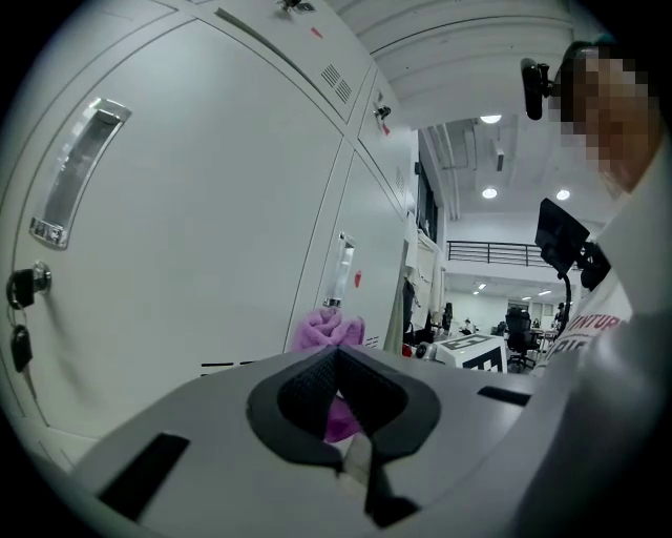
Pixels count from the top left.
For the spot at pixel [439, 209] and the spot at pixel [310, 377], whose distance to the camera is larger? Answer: the spot at pixel [439, 209]
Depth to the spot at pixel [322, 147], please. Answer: approx. 17.9 cm
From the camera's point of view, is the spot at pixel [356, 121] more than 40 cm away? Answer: nope
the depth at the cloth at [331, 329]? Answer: approx. 13.8 cm
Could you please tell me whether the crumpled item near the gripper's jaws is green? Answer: No, it's purple.
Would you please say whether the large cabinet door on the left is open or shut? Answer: It is shut.
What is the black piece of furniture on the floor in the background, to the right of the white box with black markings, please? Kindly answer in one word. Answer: Chair
